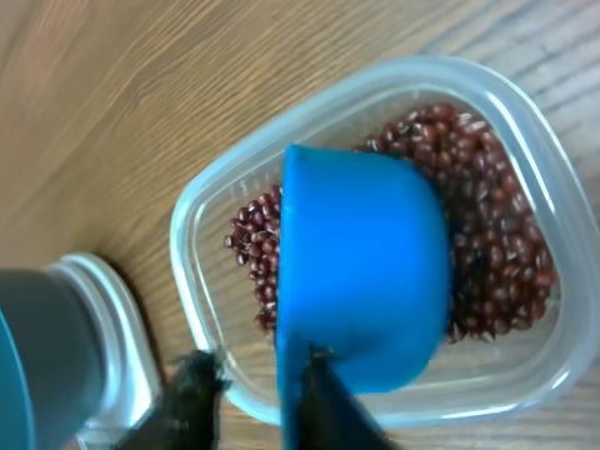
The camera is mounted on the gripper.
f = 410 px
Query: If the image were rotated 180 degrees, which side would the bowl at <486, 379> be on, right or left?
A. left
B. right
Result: A.
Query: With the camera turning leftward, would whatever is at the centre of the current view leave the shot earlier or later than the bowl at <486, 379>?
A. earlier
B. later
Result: B.
